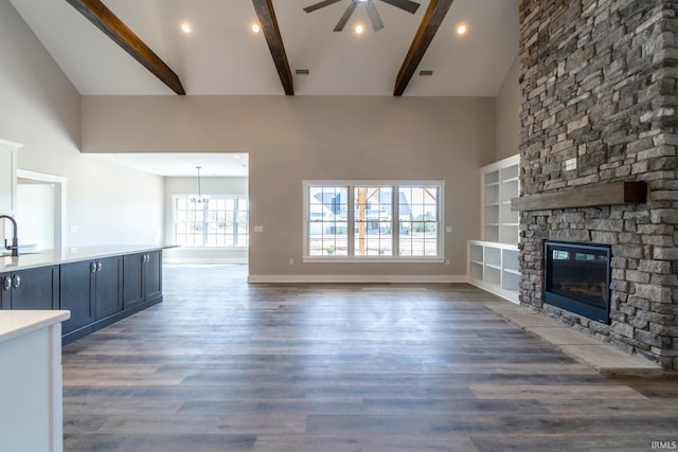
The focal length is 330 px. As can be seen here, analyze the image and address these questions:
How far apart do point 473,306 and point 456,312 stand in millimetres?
500

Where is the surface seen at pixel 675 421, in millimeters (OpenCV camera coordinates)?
(2208, 1286, 2152)

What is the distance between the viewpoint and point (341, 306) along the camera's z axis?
16.3ft

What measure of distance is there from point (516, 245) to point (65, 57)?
29.2 ft

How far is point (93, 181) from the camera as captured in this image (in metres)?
7.31

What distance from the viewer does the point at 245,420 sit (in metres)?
2.16

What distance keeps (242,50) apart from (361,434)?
6.36 metres

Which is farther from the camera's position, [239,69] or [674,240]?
[239,69]

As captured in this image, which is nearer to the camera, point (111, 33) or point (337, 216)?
point (111, 33)

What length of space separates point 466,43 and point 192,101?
547 cm

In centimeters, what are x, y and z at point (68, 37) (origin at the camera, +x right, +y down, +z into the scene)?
(-486, -339, 589)

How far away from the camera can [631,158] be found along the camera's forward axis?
3.08 meters

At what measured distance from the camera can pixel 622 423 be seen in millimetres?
2127

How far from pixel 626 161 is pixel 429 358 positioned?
2.66 metres

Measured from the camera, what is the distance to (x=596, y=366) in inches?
111

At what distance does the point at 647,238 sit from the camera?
291 cm

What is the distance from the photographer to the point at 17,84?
18.4 ft

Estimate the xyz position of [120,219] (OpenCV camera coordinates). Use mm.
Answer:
(-5499, -160, 8242)

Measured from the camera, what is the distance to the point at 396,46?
19.7 ft

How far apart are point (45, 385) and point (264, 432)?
1.19 meters

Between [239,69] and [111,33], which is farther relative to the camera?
[239,69]

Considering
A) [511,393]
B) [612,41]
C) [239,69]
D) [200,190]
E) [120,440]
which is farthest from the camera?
[200,190]

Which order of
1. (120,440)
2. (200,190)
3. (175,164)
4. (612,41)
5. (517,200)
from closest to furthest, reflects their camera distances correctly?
(120,440) → (612,41) → (517,200) → (175,164) → (200,190)
